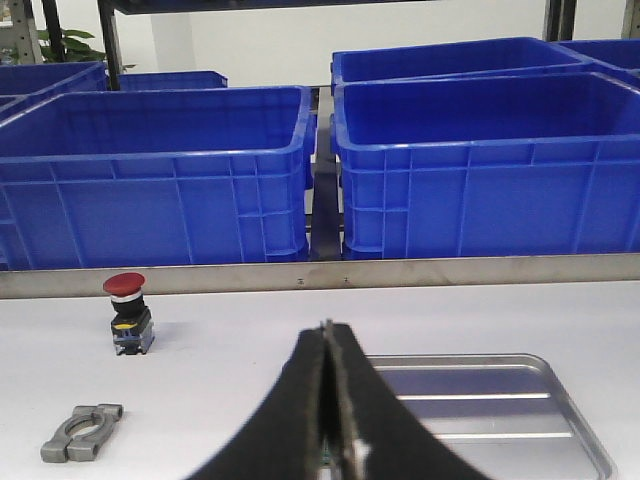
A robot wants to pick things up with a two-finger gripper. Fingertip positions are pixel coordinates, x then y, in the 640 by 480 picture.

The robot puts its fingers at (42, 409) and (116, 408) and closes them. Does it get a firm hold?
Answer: No

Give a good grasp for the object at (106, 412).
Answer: [[44, 436], [125, 434]]

